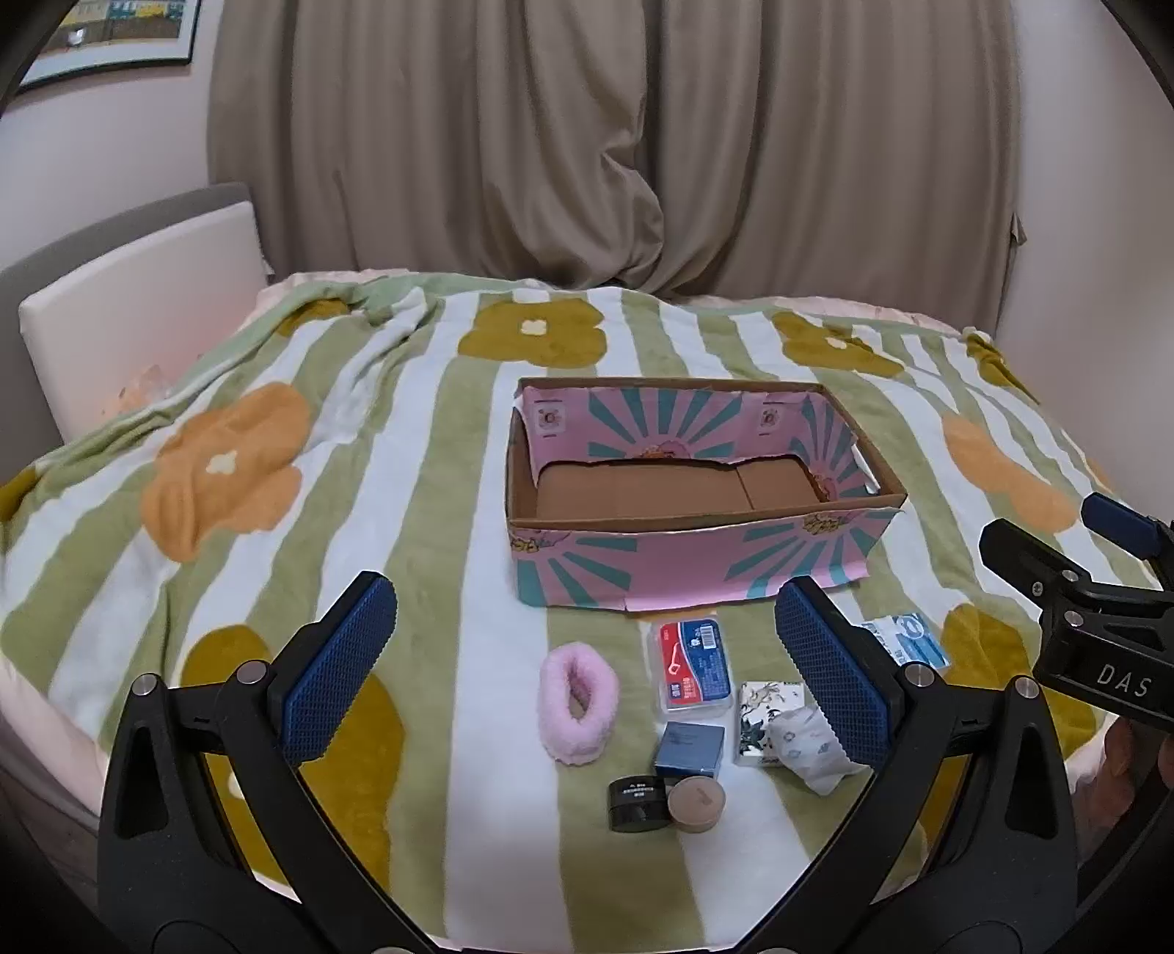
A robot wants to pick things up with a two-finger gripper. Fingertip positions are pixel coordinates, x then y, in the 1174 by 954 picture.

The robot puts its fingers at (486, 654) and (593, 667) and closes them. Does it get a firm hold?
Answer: No

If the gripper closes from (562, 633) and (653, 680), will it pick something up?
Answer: No

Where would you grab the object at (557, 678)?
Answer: [[523, 706], [626, 708]]

